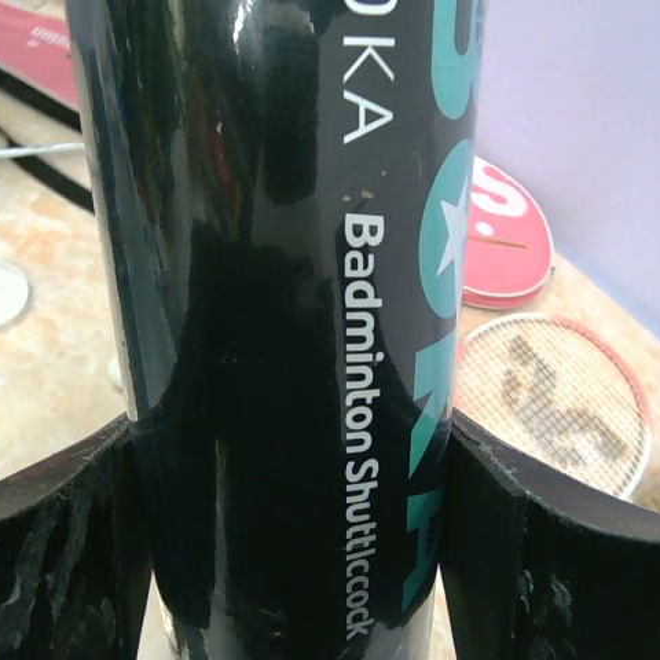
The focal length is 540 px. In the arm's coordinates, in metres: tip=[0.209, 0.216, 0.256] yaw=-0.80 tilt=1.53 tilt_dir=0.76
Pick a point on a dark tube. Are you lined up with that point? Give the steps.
Dark tube: pixel (281, 145)
Going straight down, the gripper lands at: (299, 407)
Gap right in the picture ≈ -0.027 m
Gap up in the picture ≈ -0.014 m, ignoring height (the point only appears above the landing spot because of the viewpoint)
Picture right, in the arm's axes = (cos(yaw), sin(yaw)) = (cos(-0.80), sin(-0.80)) = (0.697, -0.717)
Picture up, in the arm's axes = (-sin(yaw), cos(yaw)) = (0.717, 0.697)
Move = gap right · picture right + gap up · picture up = -0.027 · (0.697, -0.717) + (-0.014) · (0.717, 0.697) = (-0.029, 0.010) m
Target = tip + move = (0.209, 0.216) + (-0.029, 0.010) = (0.180, 0.226) m
Distance to move = √((-0.029)² + 0.010²) = 0.031 m
Lined up (within 0.02 m)? 0.031 ≥ 0.02, so no
